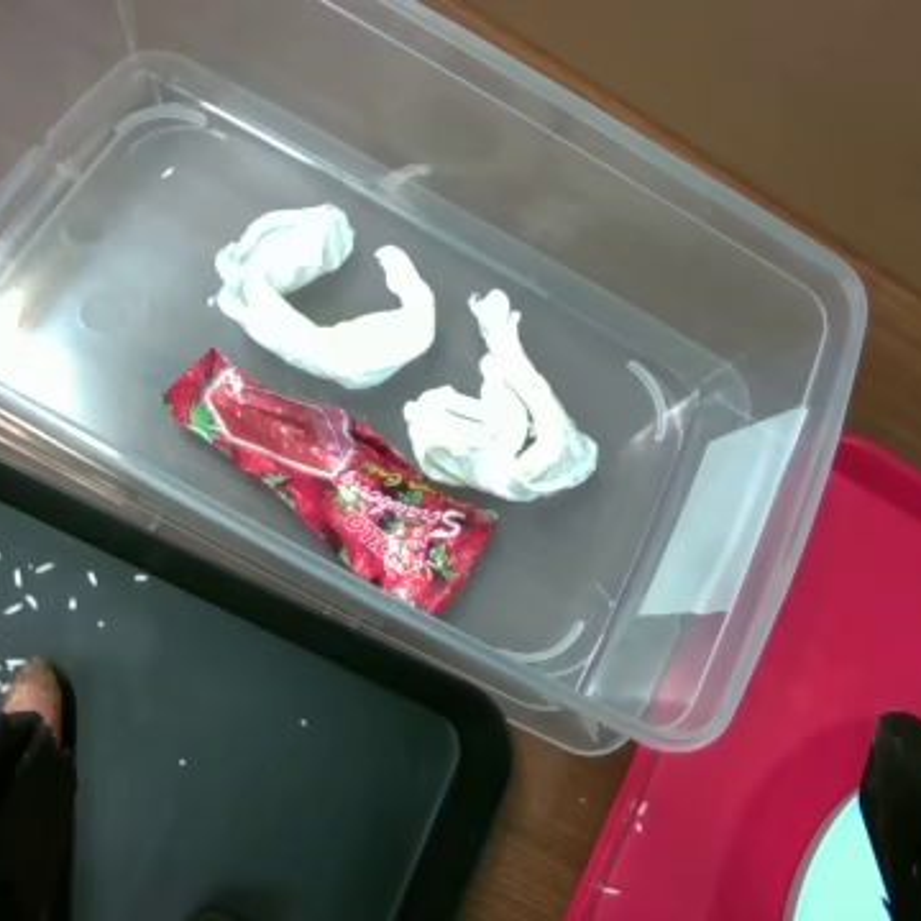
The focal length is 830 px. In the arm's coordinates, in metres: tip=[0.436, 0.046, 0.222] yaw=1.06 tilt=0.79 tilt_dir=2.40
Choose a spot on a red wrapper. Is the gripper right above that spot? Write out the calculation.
Red wrapper: at (405, 535)
Going straight down, the gripper lands at: (323, 736)
Error right in the picture: about 0.026 m
Error up in the picture: about 0.074 m
Picture right, in the arm's axes = (cos(yaw), sin(yaw)) = (cos(1.06), sin(1.06)) = (0.489, 0.872)
Picture up, in the arm's axes = (-sin(yaw), cos(yaw)) = (-0.872, 0.489)
Move = error right * picture right + error up * picture up = 0.026 * (0.489, 0.872) + 0.074 * (-0.872, 0.489) = (-0.052, 0.059) m
Goal = tip + move = (0.436, 0.046) + (-0.052, 0.059) = (0.384, 0.105) m
Distance to move = sqrt((-0.052)^2 + 0.059^2) = 0.079 m
Lined up (within 0.02 m)? 0.079 >= 0.02, so no
